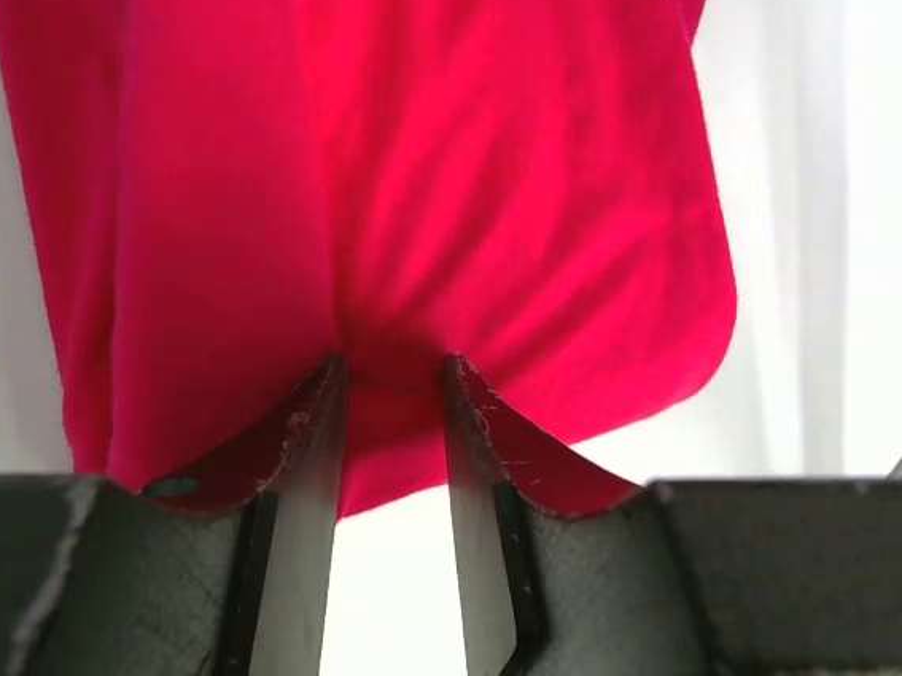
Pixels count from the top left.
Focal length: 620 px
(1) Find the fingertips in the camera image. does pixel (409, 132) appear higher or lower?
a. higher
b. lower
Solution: a.
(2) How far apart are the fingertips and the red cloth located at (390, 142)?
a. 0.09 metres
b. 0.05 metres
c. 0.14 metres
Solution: b.
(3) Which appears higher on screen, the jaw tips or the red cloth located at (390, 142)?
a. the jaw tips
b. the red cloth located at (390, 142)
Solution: b.
